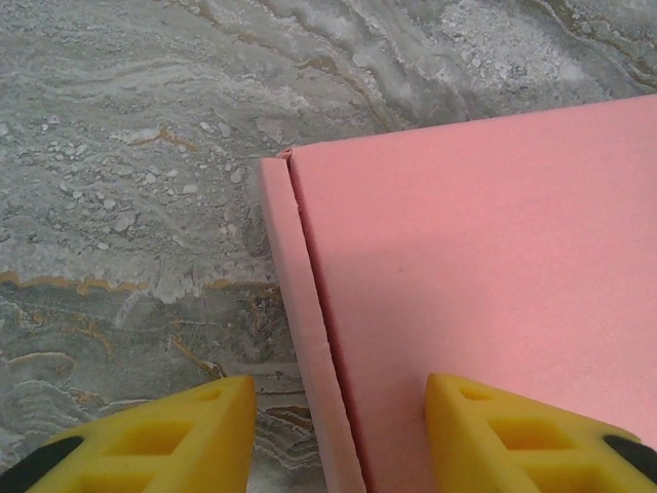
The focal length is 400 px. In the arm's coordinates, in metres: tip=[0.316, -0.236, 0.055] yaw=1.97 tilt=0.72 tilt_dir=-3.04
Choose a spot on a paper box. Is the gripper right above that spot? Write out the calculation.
Paper box: pixel (472, 258)
Going straight down, the gripper lands at: (338, 398)
Offset right in the image ~ 0.035 m
Offset up in the image ~ 0.034 m
Image right, in the arm's axes = (cos(yaw), sin(yaw)) = (cos(1.97), sin(1.97)) = (-0.389, 0.921)
Image up, in the arm's axes = (-sin(yaw), cos(yaw)) = (-0.921, -0.389)
Move = offset right * image right + offset up * image up = 0.035 * (-0.389, 0.921) + 0.034 * (-0.921, -0.389) = (-0.045, 0.019) m
Goal = tip + move = (0.316, -0.236) + (-0.045, 0.019) = (0.271, -0.217) m
Distance to move = sqrt((-0.045)**2 + 0.019**2) = 0.049 m
Lined up (within 0.02 m)? 0.049 >= 0.02, so no
